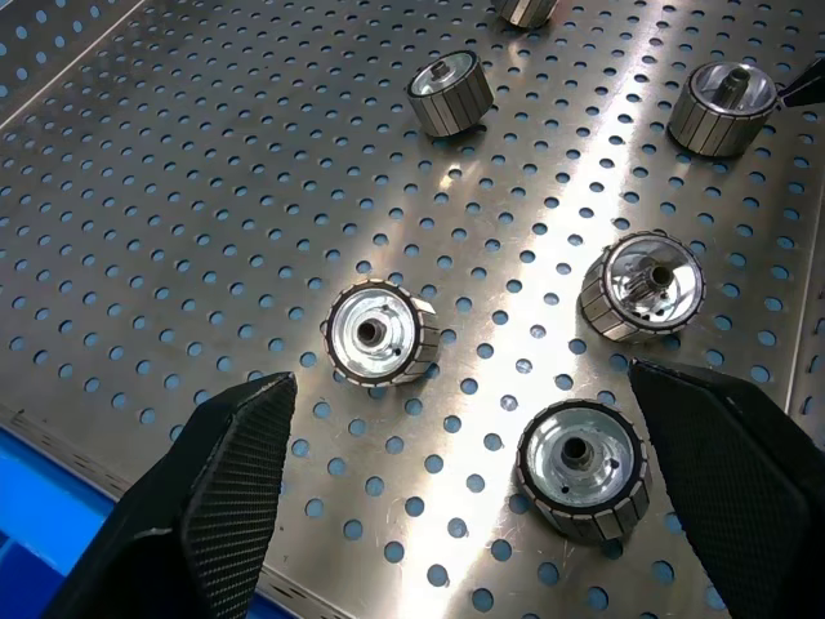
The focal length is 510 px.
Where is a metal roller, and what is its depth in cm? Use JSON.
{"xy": [447, 93], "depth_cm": 23.9}
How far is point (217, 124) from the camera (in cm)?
29.6
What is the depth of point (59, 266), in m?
0.26
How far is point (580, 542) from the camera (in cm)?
17.4
